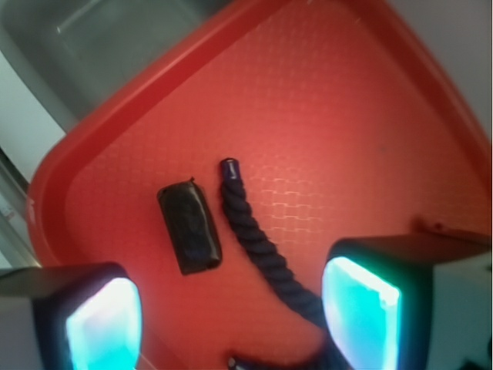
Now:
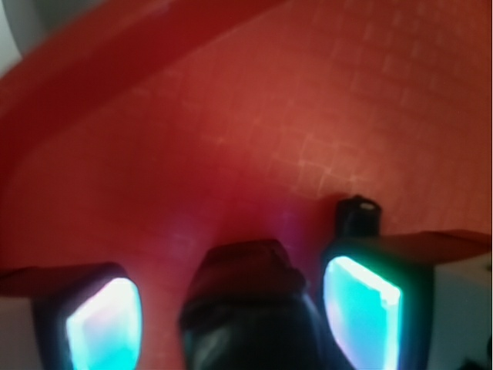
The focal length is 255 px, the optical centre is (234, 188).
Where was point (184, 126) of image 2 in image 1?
[150, 146]
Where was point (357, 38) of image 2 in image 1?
[220, 92]
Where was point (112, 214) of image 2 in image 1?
[123, 193]
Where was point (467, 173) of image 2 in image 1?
[287, 140]
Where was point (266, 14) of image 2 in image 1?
[177, 90]
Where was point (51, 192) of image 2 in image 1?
[91, 189]
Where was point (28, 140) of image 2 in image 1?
[77, 165]
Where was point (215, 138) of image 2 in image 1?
[165, 148]
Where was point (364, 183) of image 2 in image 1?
[237, 155]
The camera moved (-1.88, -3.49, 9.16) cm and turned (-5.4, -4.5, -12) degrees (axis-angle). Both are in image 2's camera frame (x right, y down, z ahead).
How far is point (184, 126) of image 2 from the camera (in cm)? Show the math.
In image 1: (150, 146)
Lens distortion: small
With the camera's turn undone = (150, 146) rotated by (5.4, 4.5, 12) degrees = (183, 108)
Parallax in y = 108 - 126 = -18 px
Pixels from centre = 108 - 188 = -80 px
Depth = (focal length × move down - pixels from centre × move ahead) / parallax = (255 × (-3.49) - (-80) × 9.16) / (-18) = (-889.95 - (-732.8)) / (-18) = -157.15 / (-18) = 8.7 cm
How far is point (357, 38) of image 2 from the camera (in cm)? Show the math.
In image 1: (220, 92)
Lens distortion: too large to triangulate
Depth ≈ 7.5 cm
